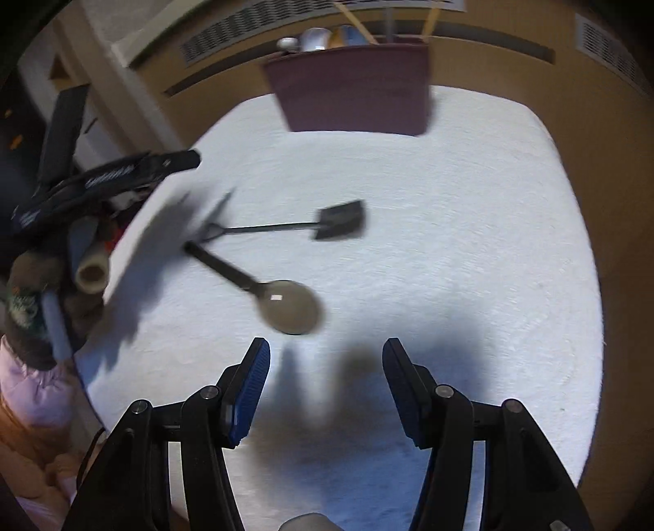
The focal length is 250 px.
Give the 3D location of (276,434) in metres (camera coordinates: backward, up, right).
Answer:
(-0.126, -0.094, -0.029)

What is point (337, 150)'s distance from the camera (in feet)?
0.793

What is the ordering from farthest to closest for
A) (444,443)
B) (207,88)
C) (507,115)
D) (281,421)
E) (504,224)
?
1. (207,88)
2. (507,115)
3. (504,224)
4. (281,421)
5. (444,443)

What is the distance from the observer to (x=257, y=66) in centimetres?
36.8

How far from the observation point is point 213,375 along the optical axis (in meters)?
0.155

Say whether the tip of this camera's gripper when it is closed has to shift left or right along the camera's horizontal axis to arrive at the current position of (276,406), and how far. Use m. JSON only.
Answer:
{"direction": "left", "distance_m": 0.031}

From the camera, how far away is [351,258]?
6.81 inches

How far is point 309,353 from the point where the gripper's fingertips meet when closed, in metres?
0.024

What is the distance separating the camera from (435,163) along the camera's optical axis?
20.1 centimetres

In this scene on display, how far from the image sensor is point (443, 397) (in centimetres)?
7.0

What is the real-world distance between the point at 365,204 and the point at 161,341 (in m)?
0.209

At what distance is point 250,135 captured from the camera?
0.318 metres

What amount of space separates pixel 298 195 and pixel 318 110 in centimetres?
12.3

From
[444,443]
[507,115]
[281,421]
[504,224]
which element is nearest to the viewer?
[444,443]

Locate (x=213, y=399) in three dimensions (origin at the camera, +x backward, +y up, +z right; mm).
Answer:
(-71, -41, -38)

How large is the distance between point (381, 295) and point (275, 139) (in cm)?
25.3

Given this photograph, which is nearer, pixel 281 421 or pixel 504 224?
pixel 281 421

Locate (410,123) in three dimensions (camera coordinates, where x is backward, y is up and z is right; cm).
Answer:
(-21.9, 16.1, 8.9)

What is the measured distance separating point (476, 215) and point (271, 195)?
182mm

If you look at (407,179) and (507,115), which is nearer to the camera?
(407,179)

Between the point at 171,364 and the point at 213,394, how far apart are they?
0.129 meters

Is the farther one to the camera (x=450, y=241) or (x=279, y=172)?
(x=279, y=172)

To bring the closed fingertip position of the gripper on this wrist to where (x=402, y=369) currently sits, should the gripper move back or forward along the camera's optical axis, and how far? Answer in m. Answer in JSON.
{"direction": "back", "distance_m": 0.040}

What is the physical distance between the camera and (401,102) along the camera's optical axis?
0.657 feet

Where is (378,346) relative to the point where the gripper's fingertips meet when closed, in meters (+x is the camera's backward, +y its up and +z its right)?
(-0.010, -0.003, 0.030)

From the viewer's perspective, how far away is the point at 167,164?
0.511 ft

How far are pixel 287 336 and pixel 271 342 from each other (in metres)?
0.012
